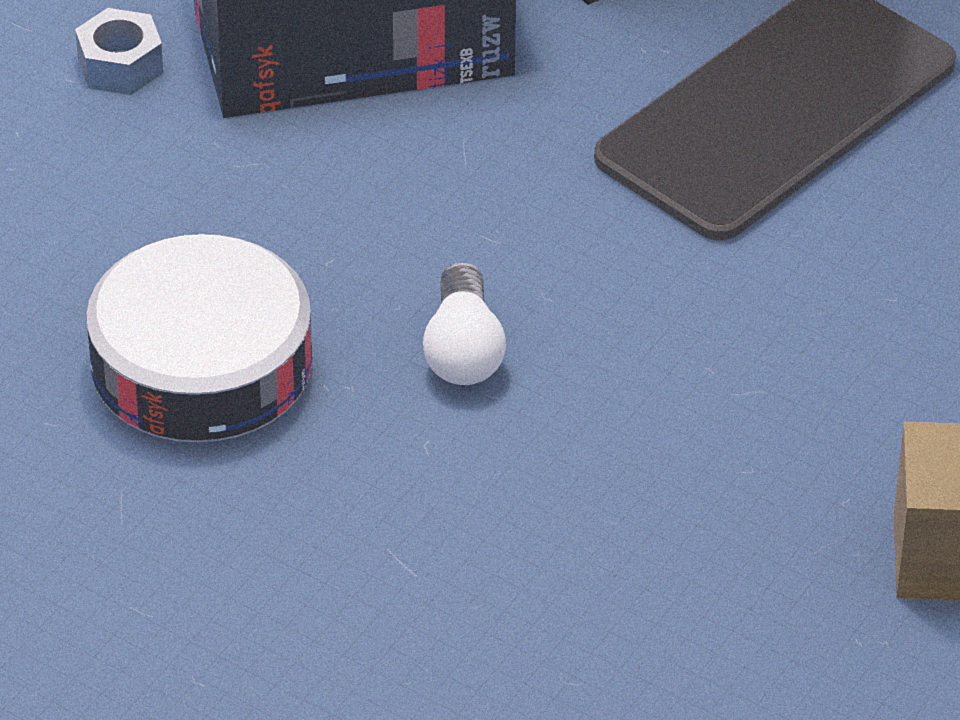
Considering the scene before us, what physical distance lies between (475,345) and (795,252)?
152 millimetres

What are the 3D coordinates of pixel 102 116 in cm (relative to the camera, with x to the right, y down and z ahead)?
(-15.5, -10.0, 167.1)

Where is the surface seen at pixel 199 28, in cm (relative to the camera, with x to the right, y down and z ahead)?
(-11.8, -13.9, 170.7)

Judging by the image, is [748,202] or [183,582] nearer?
[183,582]

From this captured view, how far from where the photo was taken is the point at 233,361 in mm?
1524

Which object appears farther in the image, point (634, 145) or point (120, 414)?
point (634, 145)

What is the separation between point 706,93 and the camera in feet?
5.481

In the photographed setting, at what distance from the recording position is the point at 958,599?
1.489m

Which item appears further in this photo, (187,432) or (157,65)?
(157,65)

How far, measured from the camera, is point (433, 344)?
154.8 centimetres

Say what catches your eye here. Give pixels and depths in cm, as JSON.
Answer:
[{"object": "can", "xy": [199, 338], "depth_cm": 153.3}, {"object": "nut", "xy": [118, 37], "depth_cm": 169.5}]

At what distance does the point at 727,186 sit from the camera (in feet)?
5.353

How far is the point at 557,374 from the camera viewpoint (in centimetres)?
156.9

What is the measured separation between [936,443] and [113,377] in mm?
309

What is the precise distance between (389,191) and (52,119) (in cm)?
14.5

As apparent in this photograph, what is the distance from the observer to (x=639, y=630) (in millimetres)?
1479

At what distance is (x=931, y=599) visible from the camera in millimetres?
1490

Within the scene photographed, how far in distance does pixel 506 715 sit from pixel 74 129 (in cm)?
35.5
